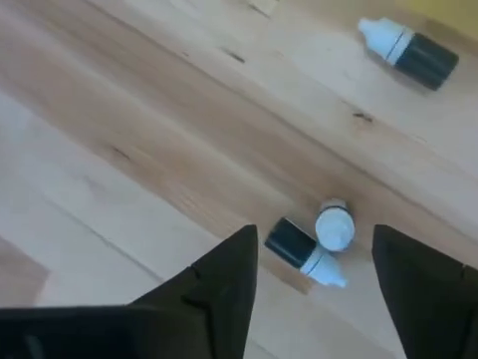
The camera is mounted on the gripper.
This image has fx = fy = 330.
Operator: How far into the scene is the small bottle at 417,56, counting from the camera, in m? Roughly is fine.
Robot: 0.15 metres.
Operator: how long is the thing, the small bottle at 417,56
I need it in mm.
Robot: My estimate is 49 millimetres.
